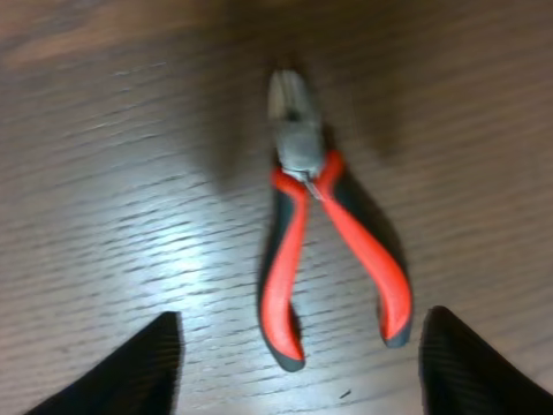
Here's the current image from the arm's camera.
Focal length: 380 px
The point at (x=456, y=39) — depth, in centimeters? Round it. Answer in a sentence. Measured from the camera, the point at (x=456, y=39) is 11cm away.
hey which is further back, the point at (x=91, y=266) or the point at (x=0, y=84)
Answer in a sentence. Seen from the camera, of the point at (x=91, y=266) and the point at (x=0, y=84) the further one is the point at (x=91, y=266).
Quick one: depth of the point at (x=444, y=21), in centimeters? Round it. Answer in a sentence. The z-distance from the camera to the point at (x=444, y=21) is 11cm.
